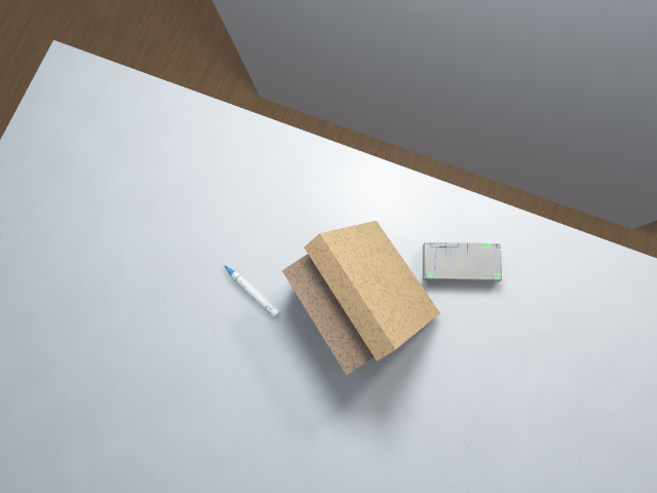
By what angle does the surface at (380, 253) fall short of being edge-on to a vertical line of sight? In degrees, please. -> About 32 deg
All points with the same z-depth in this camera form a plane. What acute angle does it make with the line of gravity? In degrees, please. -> About 79 deg
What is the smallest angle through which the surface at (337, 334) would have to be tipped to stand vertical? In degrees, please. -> About 90 deg
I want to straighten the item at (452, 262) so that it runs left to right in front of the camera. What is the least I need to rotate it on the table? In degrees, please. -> About 2 deg
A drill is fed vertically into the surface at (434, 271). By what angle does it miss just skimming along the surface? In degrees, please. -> About 90 deg
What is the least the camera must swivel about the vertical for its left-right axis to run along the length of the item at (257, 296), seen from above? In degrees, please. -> About 42 deg
